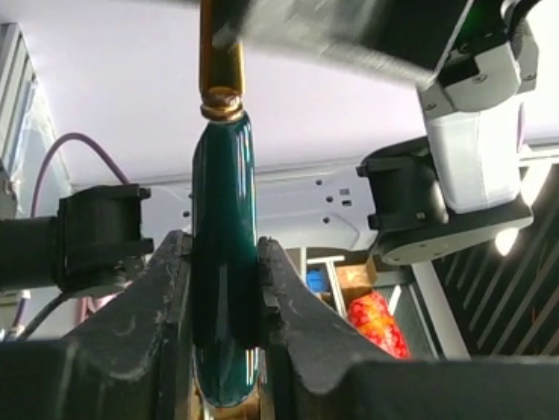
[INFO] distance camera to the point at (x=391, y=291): 4.117 meters
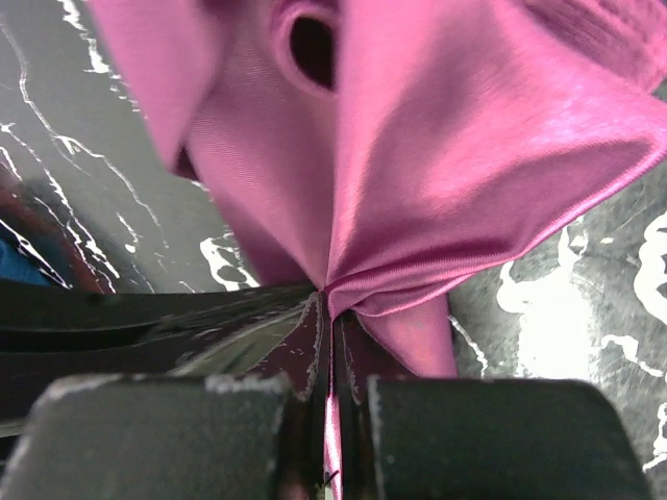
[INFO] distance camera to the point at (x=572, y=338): 0.144 meters
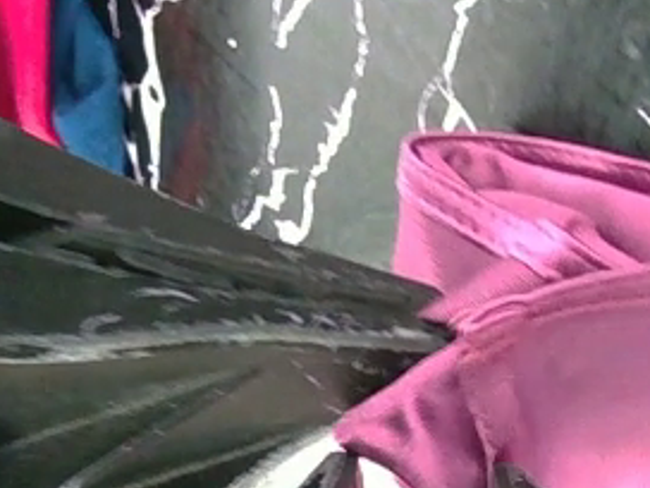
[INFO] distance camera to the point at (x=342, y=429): 0.140 meters
